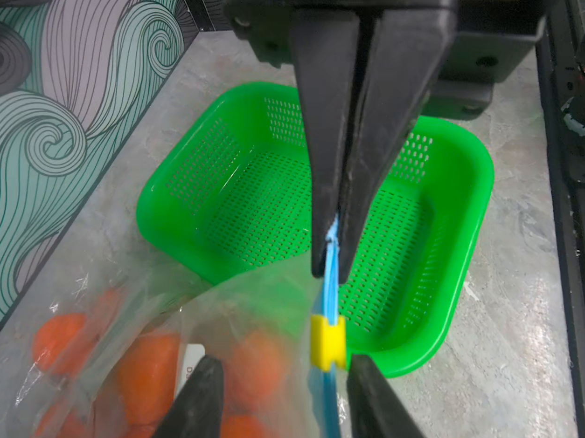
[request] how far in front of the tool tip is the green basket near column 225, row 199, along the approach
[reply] 368 mm.
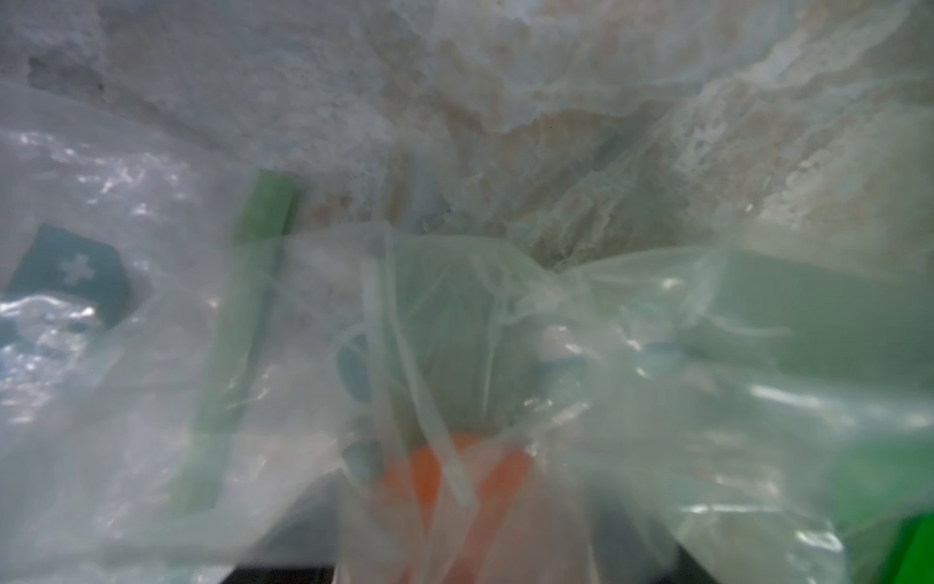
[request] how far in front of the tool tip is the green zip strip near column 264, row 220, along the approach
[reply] 34 mm.
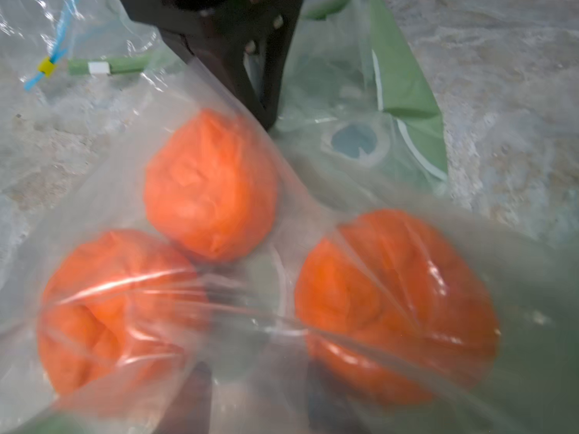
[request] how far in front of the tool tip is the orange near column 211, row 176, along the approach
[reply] 61 mm.
